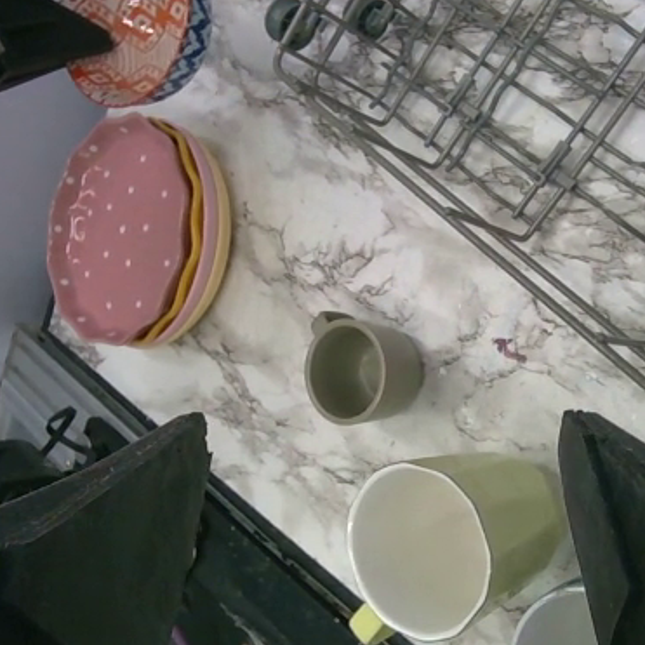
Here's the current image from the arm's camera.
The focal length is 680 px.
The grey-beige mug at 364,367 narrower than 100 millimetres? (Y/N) Y.
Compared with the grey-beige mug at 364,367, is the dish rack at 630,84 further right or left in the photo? Right.
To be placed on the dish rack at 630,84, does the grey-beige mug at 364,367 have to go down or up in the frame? Up.
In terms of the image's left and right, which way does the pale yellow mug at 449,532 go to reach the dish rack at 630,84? Right.
